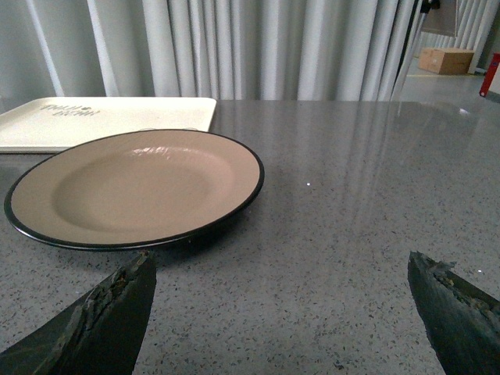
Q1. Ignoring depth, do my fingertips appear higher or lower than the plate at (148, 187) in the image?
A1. In the image, the fingertips appear lower than the plate at (148, 187).

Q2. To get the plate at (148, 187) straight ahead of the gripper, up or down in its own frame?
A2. Move the gripper down.

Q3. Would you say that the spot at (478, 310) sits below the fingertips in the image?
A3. Yes.

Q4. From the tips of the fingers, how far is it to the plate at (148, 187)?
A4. 253 mm away.

